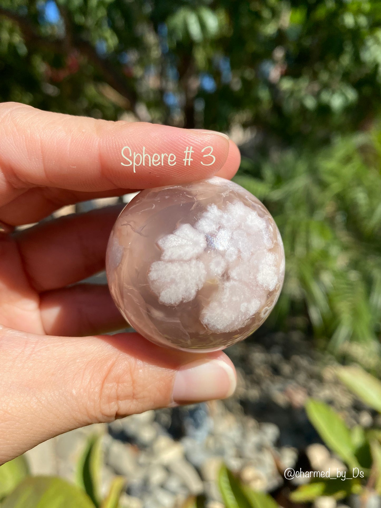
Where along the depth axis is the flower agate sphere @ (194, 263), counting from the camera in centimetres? 11.9 cm
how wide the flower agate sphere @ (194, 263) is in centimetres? 4.7 cm
